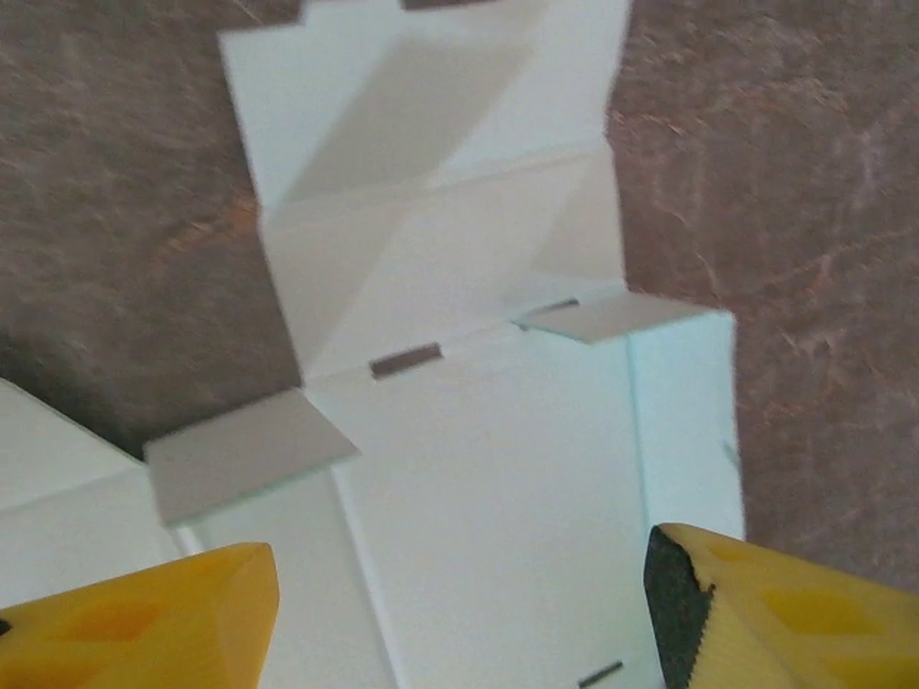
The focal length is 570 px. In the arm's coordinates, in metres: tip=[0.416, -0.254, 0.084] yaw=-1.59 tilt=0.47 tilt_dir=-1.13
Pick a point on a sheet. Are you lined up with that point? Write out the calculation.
Sheet: pixel (474, 474)
Going straight down, the gripper lands at: (359, 421)
Offset right in the image ≈ 0.033 m
Offset up in the image ≈ -0.022 m
Image right, in the arm's axes = (cos(yaw), sin(yaw)) = (cos(-1.59), sin(-1.59)) = (-0.019, -1.000)
Image up, in the arm's axes = (-sin(yaw), cos(yaw)) = (1.000, -0.019)
Move = offset right × image right + offset up × image up = 0.033 × (-0.019, -1.000) + (-0.022) × (1.000, -0.019) = (-0.023, -0.033) m
Goal = tip + move = (0.416, -0.254) + (-0.023, -0.033) = (0.393, -0.287) m
Length of the move = √((-0.023)² + (-0.033)²) = 0.040 m
Lined up (within 0.02 m)? 0.040 ≥ 0.02, so no
